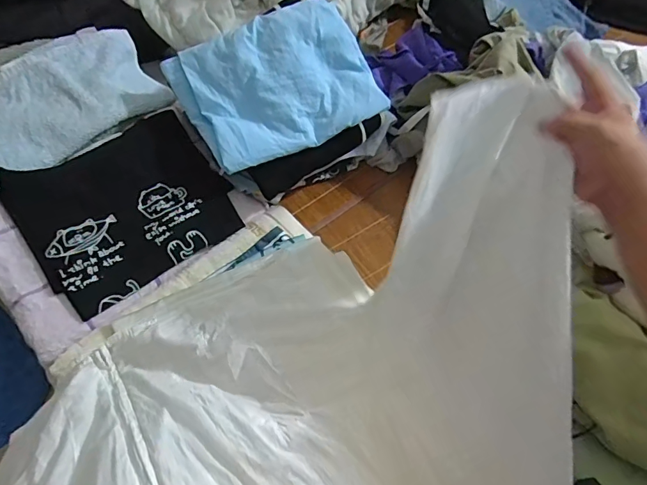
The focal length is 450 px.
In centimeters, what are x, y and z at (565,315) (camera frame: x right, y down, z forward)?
(19.5, 5.9, 37.4)

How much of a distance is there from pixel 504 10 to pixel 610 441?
28.09 inches

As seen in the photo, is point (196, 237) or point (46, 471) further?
point (196, 237)

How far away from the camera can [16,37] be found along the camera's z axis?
685 millimetres

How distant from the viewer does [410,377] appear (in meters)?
0.424

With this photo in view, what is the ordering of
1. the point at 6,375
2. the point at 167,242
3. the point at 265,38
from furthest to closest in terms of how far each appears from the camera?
the point at 6,375 > the point at 265,38 > the point at 167,242

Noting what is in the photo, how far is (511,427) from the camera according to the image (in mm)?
380

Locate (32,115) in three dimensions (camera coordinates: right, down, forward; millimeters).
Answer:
(-412, -179, 607)

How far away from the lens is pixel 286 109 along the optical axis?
2.003 feet

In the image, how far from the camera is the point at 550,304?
1.246 feet

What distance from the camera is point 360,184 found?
0.727 metres

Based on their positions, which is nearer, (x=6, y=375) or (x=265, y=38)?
(x=265, y=38)

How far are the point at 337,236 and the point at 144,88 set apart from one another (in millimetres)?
391

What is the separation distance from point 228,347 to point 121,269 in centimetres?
19.1

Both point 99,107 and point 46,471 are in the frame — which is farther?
point 99,107

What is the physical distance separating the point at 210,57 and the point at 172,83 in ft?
0.219

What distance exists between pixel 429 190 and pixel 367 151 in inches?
11.32

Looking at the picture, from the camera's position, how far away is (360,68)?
0.641m

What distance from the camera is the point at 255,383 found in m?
0.453

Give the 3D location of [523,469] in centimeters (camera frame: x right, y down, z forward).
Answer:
(15.9, 18.1, 36.7)

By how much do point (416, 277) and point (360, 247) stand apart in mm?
246

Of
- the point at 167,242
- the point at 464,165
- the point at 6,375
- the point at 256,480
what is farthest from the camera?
the point at 6,375

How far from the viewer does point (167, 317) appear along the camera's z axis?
50.5 cm
